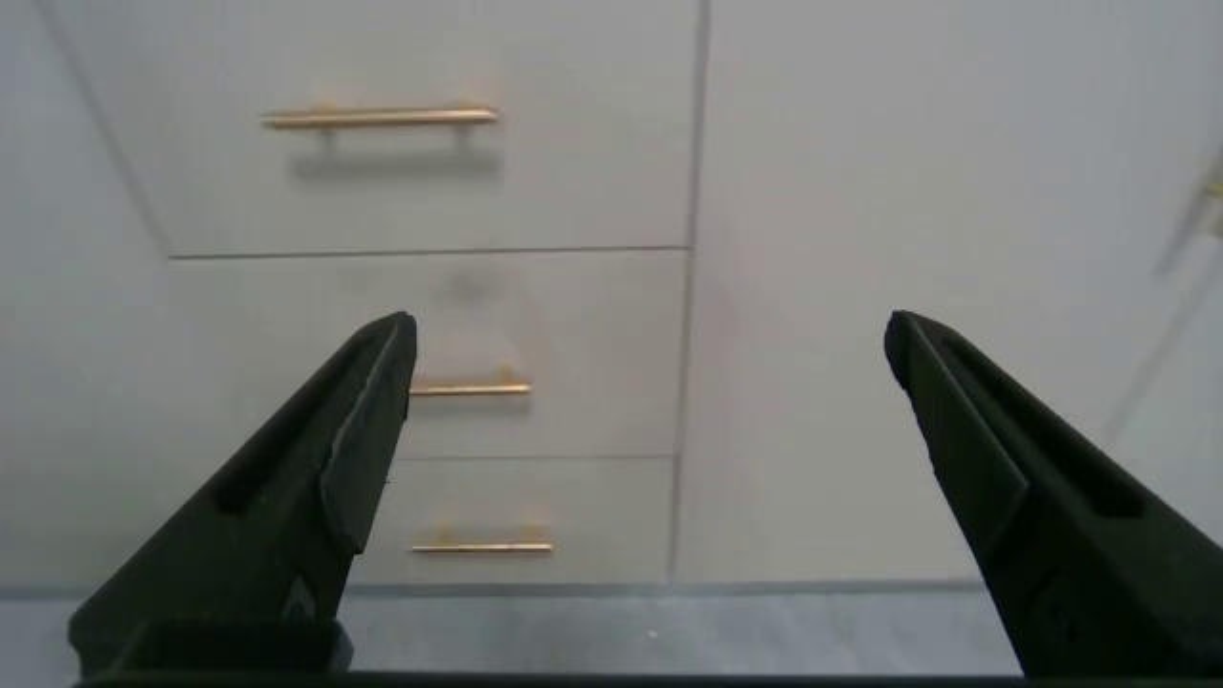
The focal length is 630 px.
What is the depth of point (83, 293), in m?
0.505
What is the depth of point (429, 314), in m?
0.514
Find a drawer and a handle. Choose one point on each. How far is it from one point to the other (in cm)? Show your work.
Drawer: at (562, 178), depth: about 44.7 cm
Handle: at (465, 115), depth: about 40.8 cm
Offset across the image: about 6.8 cm
Depth offset = 44.7 - 40.8 = 3.9 cm
Distance = sqrt(offset across the image^2 + depth offset^2) = sqrt(6.8^2 + 3.9^2) = 7.8 cm
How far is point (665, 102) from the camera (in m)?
0.415
